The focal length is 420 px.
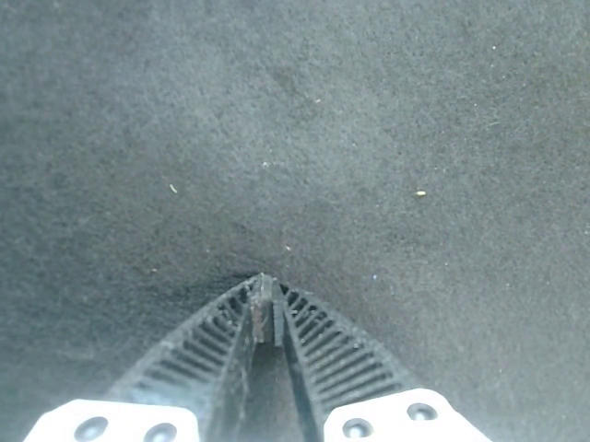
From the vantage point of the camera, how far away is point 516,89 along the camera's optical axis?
5.50 inches

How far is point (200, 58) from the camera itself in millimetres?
127

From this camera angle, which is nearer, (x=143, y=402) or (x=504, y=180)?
(x=143, y=402)

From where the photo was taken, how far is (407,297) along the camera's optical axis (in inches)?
5.05

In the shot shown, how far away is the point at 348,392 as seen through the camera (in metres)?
0.08

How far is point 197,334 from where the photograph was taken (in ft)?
0.31

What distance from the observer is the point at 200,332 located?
0.309 feet

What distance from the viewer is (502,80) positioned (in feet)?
0.46

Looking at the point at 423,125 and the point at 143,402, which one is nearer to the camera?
the point at 143,402

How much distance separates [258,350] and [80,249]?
0.06 m

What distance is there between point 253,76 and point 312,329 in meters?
0.08

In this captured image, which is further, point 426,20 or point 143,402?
point 426,20

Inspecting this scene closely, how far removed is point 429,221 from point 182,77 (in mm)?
88

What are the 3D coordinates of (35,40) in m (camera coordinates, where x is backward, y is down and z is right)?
(-0.122, -0.051, -0.074)

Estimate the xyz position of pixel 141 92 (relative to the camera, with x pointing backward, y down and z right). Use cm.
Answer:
(-12.4, -3.6, -4.4)

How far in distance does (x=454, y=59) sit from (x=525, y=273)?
0.07m

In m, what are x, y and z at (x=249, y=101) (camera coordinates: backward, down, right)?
(-0.128, -0.035, -0.012)

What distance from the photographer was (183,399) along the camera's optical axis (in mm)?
79

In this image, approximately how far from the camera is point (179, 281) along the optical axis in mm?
120

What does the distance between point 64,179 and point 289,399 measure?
89 mm

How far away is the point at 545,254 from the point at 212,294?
0.348 ft
